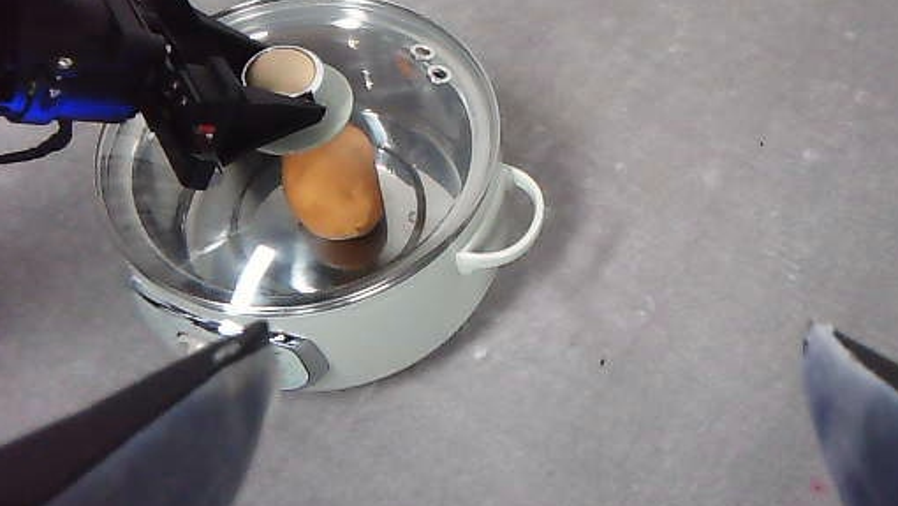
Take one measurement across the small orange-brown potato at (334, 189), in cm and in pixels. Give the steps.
True size ≈ 5.8 cm
Endpoints: (293, 209), (376, 170)
Size in pixels = √((376 − 293)² + (209 − 170)²) = 92 px
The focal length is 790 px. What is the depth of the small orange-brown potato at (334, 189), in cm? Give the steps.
Distance from the camera = focal length × true size ÷ size in pixels = 790 × 5.8 ÷ 92 = 49.8 cm
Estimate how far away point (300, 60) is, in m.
0.439
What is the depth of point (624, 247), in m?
0.606
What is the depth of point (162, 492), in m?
0.096
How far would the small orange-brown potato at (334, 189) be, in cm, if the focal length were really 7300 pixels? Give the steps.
Distance from the camera = focal length × true size ÷ size in pixels = 7300 × 5.8 ÷ 92 = 460.2 cm
